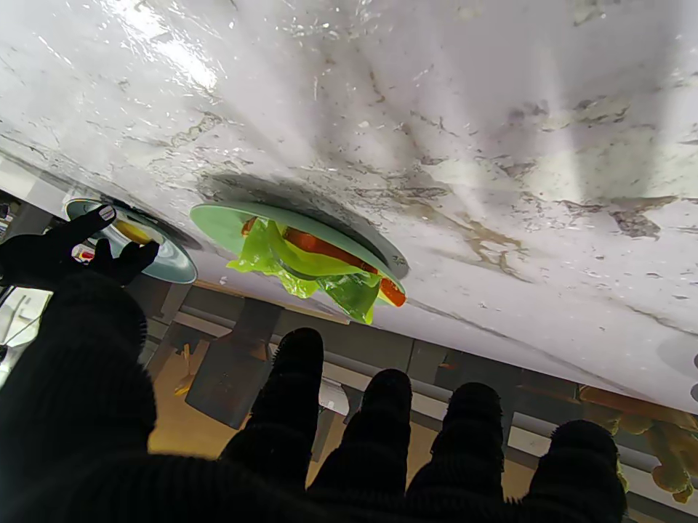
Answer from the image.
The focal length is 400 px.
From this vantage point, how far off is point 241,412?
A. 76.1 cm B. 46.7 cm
A
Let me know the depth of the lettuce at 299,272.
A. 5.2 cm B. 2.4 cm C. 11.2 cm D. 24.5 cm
D
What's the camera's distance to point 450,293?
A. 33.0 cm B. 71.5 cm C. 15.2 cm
A
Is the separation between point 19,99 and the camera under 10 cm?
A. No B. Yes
A
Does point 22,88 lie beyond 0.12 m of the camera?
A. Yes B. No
A
